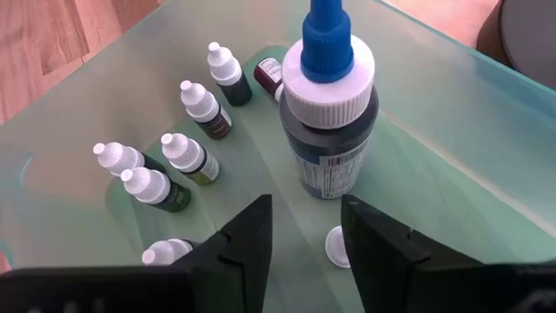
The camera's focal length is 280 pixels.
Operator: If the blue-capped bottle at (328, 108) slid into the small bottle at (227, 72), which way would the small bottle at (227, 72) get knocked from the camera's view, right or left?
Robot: Left.
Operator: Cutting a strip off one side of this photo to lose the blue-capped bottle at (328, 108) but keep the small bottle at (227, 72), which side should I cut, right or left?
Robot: Right.
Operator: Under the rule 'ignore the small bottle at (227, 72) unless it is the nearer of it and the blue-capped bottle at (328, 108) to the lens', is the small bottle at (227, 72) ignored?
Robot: Yes.
